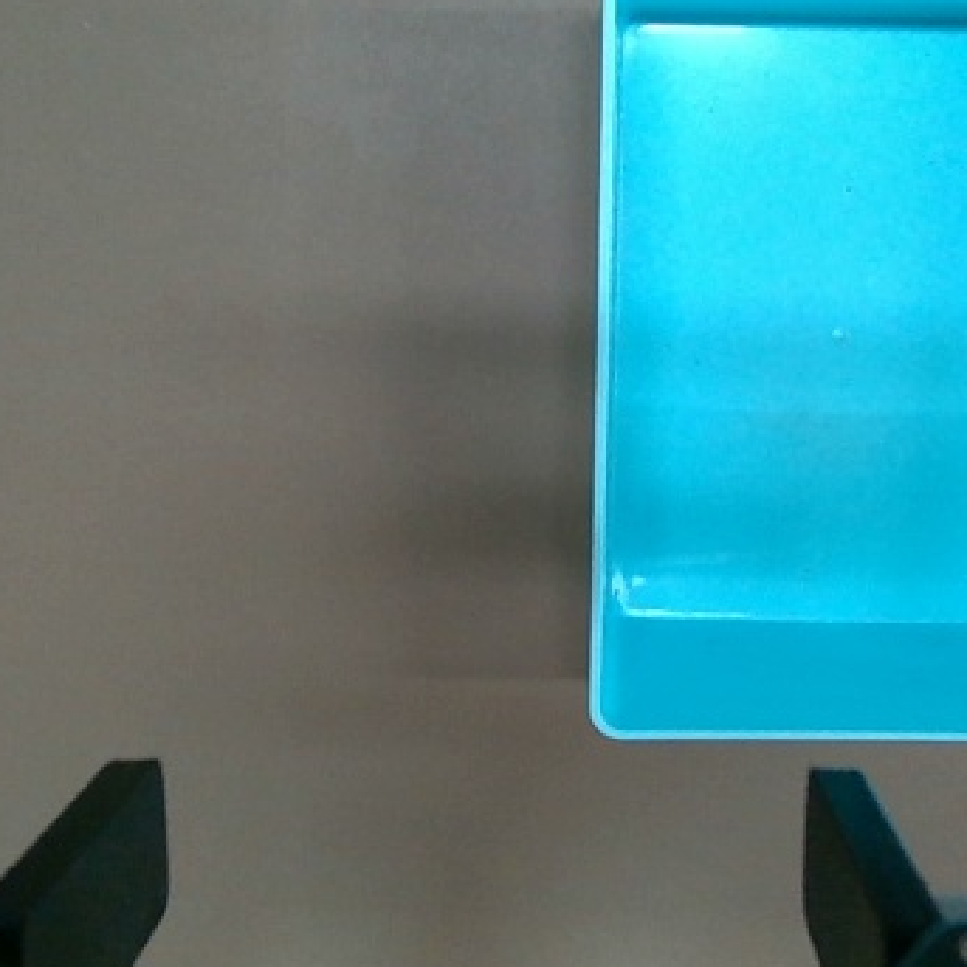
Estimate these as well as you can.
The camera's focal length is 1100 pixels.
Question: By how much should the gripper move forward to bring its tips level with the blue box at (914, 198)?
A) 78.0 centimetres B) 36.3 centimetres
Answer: B

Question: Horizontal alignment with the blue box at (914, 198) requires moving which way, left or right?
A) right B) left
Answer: A

